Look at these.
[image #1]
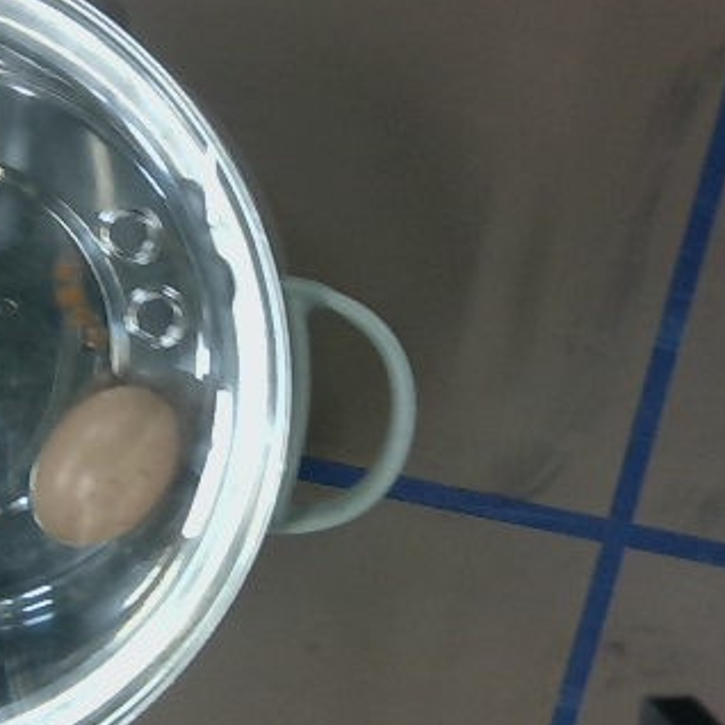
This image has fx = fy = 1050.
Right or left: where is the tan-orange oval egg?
left

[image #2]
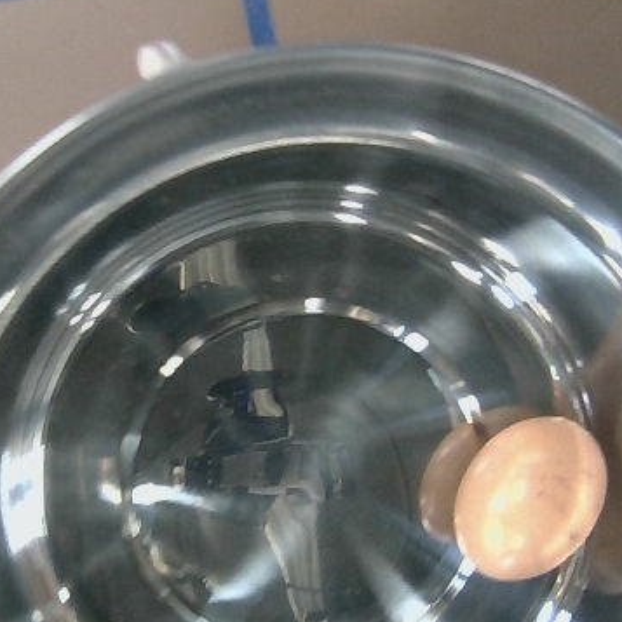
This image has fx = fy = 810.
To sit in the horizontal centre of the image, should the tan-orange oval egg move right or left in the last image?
left

